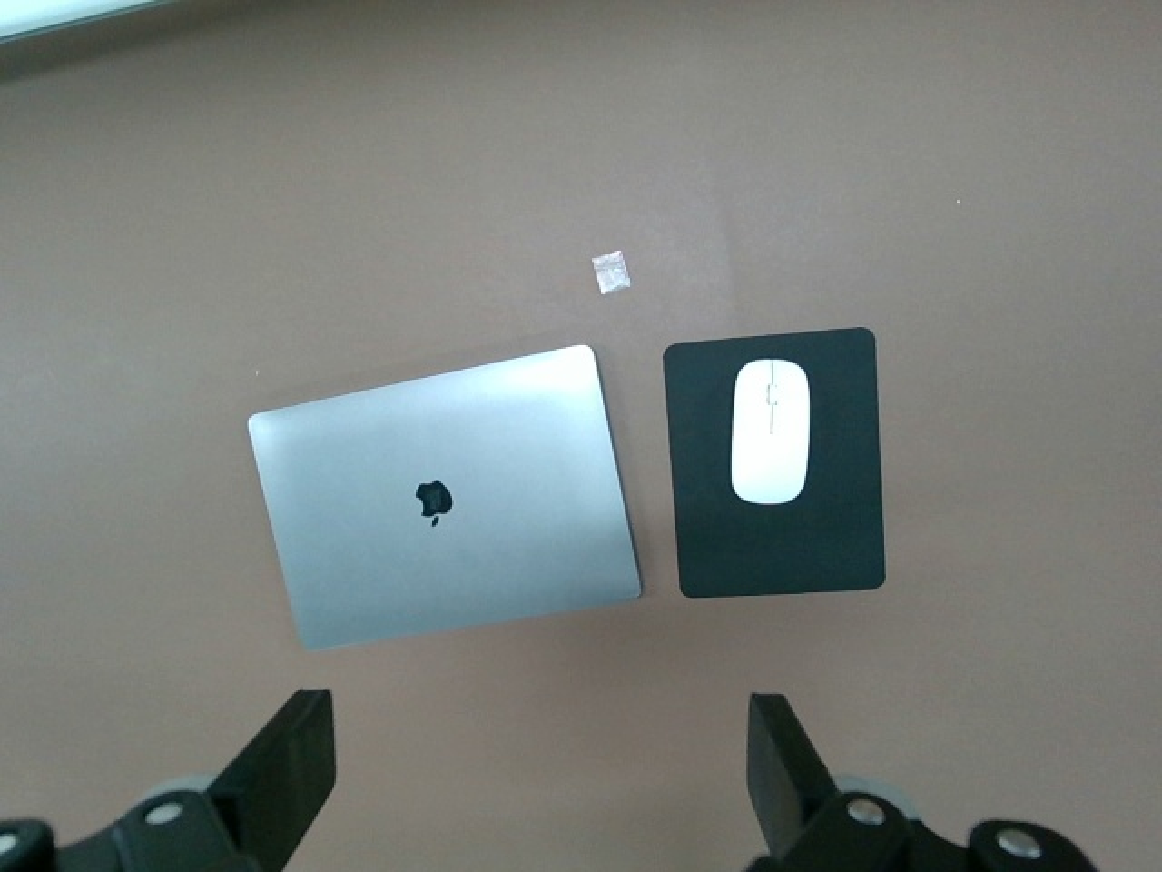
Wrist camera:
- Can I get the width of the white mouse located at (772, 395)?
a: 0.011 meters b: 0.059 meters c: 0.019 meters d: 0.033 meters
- b
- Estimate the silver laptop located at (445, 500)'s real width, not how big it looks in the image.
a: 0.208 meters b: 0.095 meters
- a
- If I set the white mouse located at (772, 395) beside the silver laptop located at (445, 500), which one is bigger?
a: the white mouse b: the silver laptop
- b
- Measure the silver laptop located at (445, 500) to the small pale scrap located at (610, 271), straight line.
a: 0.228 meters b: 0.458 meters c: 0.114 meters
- a
